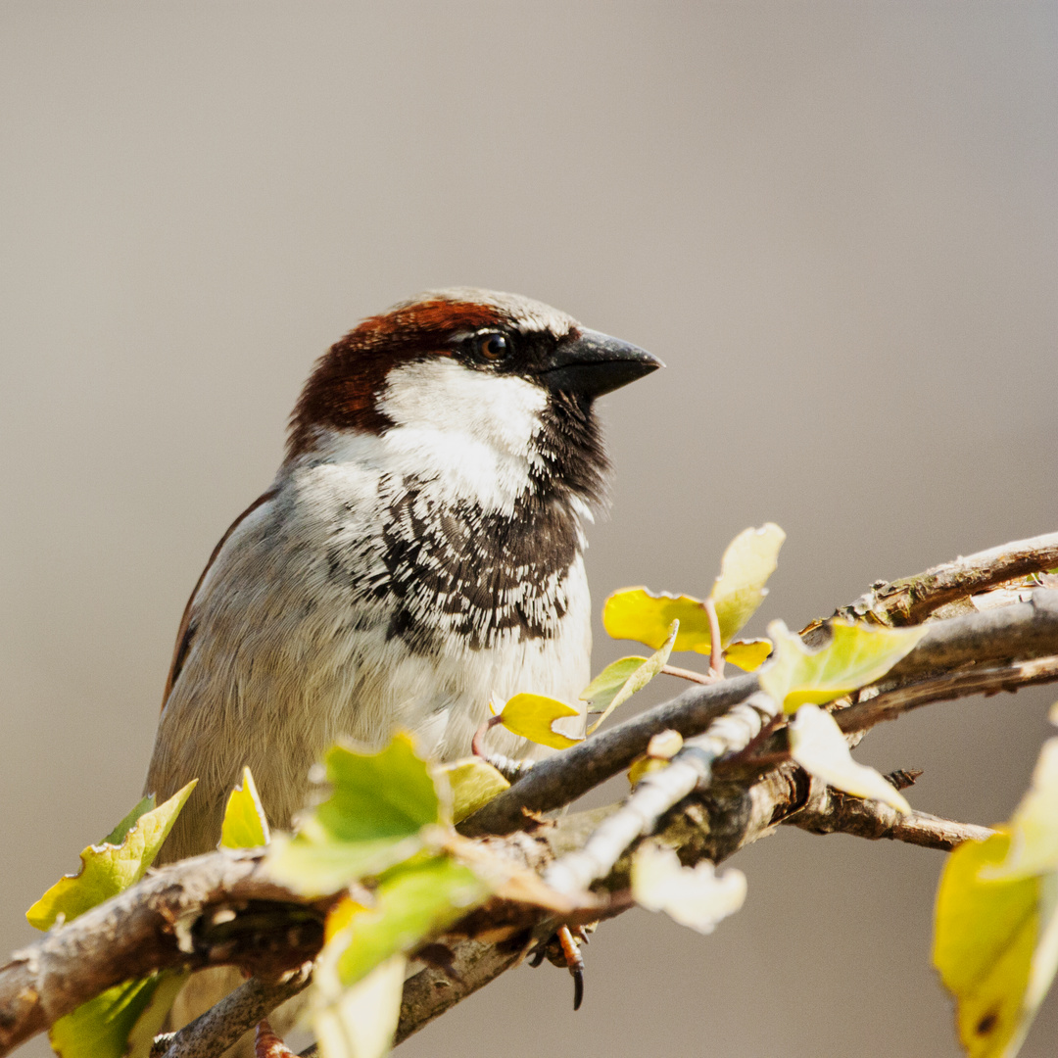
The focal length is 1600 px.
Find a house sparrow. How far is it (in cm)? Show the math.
Location: (394, 558)
Edges: (171, 1019), (563, 315)
Size in pixels = √((563 - 171)² + (1019 - 315)²) = 806 px
Physical size ≈ 7.4 cm
Distance from the camera = focal length × physical size / size in pixels = 1600 × 7.4 / 806 = 14.7 cm
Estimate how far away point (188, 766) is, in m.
0.147
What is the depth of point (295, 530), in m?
0.147
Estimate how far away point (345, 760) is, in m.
0.082
